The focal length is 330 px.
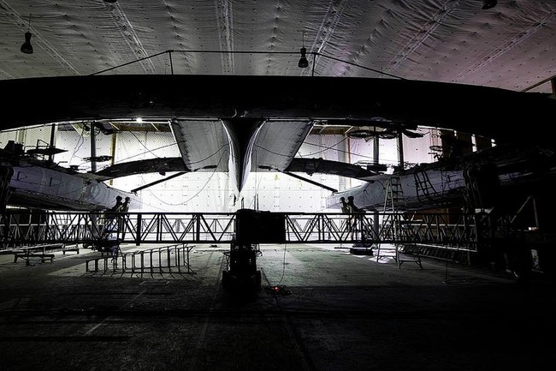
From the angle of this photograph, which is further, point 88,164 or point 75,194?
point 88,164

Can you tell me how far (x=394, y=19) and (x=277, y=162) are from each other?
8.37 metres

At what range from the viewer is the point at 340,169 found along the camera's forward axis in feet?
53.2

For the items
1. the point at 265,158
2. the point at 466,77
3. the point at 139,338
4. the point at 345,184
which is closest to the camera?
the point at 139,338

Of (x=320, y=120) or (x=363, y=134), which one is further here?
(x=363, y=134)

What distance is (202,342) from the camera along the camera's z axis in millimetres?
4563

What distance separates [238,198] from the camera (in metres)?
13.8

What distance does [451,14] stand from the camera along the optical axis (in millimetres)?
7893

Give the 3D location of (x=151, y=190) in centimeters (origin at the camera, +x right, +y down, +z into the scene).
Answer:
(-1038, 35, 2626)

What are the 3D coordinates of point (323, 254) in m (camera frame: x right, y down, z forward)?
(2.30, 3.54, 18.93)

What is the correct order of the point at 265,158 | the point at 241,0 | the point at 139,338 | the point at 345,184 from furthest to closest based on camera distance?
the point at 345,184 → the point at 265,158 → the point at 241,0 → the point at 139,338

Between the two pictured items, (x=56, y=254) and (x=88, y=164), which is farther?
(x=88, y=164)

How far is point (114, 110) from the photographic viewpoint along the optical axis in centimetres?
591

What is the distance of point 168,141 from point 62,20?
19.8m

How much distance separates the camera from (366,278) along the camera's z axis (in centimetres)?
1026

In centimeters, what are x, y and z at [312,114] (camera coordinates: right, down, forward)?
(63, -141, 646)

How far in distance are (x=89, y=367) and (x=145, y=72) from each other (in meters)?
8.80

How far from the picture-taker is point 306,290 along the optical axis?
817 cm

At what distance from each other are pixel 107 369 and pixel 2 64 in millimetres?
10570

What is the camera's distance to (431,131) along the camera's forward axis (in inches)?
807

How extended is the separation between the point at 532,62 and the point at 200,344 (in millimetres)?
12113

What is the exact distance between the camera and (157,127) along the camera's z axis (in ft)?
76.6

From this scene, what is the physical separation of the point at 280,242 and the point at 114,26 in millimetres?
6754
